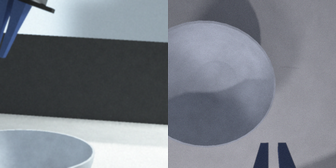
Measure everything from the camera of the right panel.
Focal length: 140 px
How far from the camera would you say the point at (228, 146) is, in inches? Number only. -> 12.5
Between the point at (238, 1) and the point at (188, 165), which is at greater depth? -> point at (188, 165)
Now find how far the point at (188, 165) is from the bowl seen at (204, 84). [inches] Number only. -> 6.8
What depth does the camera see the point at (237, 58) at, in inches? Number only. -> 10.5
